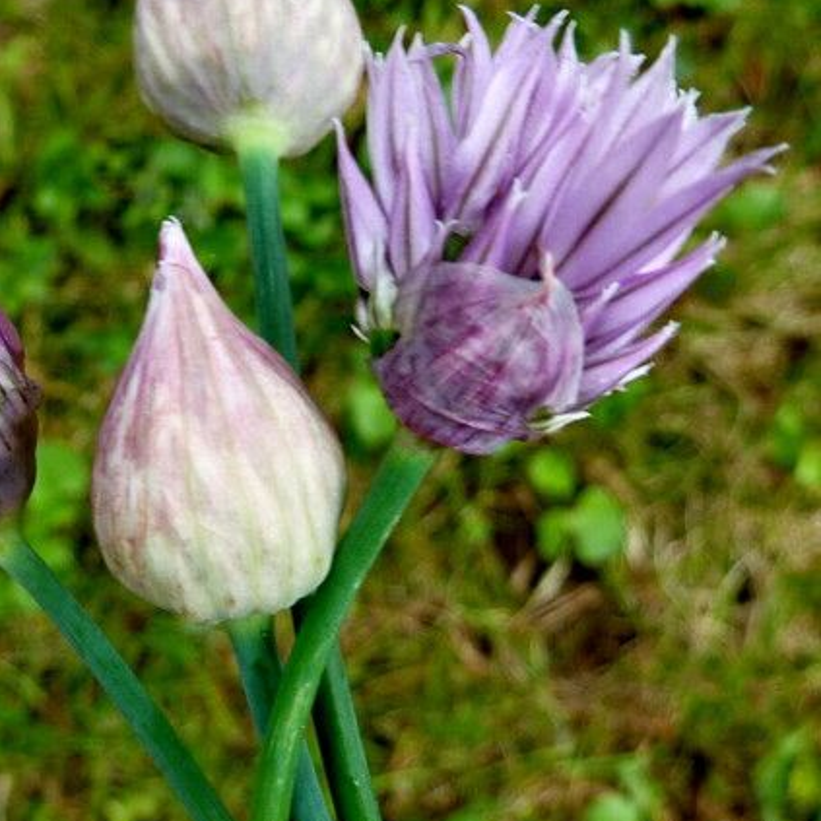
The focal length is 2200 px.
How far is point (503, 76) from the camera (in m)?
0.128
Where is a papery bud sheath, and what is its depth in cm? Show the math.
Location: (214, 459)
Opposite edges: (167, 222), (241, 614)
Size in the image = sqrt((241 - 167)^2 + (614 - 222)^2) = 399 px
Physical size ≈ 2.3 cm
Distance = focal length * physical size / size in the image = 2200 * 2.3 / 399 = 12.7 cm
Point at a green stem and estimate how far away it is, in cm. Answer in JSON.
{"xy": [332, 680], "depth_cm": 13.4}
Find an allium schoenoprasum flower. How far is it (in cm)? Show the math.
Location: (525, 224)
Opposite edges: (420, 433), (625, 37)
Size in the image = sqrt((625 - 420)^2 + (433 - 37)^2) = 446 px
Physical size ≈ 2.5 cm
Distance = focal length * physical size / size in the image = 2200 * 2.5 / 446 = 12.3 cm
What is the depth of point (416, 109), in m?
0.129
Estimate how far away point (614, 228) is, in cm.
12.4
